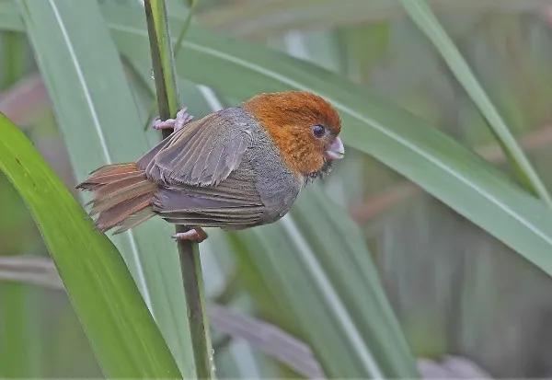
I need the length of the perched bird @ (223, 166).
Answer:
9.2 centimetres
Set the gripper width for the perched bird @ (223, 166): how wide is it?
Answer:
4.1 centimetres
